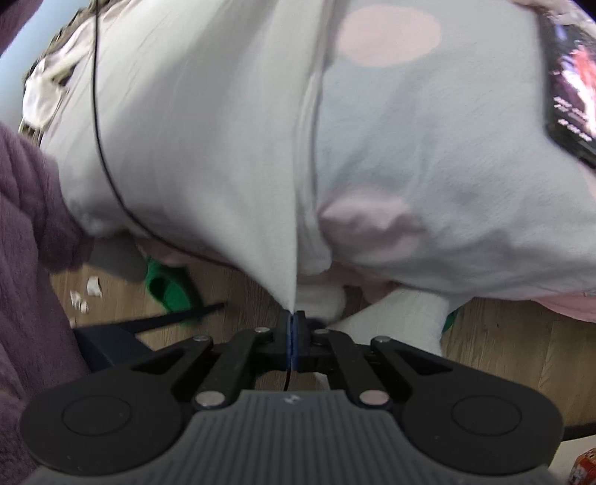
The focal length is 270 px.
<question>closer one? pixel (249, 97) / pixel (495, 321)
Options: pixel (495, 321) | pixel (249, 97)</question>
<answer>pixel (249, 97)</answer>
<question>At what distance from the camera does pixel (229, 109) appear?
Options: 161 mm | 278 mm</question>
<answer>161 mm</answer>
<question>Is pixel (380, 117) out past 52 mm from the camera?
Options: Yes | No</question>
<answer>Yes</answer>
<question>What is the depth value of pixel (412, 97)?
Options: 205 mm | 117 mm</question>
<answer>117 mm</answer>
